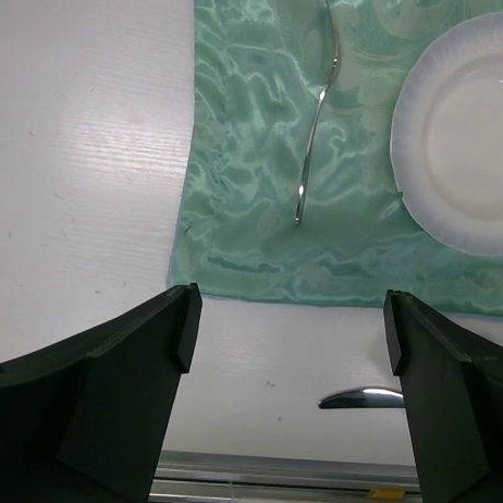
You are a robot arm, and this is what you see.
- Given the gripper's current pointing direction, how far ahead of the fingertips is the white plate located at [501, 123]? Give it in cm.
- 26.4 cm
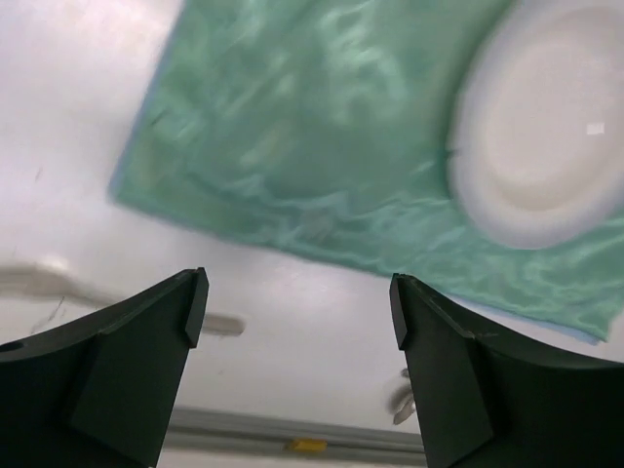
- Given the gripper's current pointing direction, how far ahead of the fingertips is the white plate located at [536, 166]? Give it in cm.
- 17.0 cm
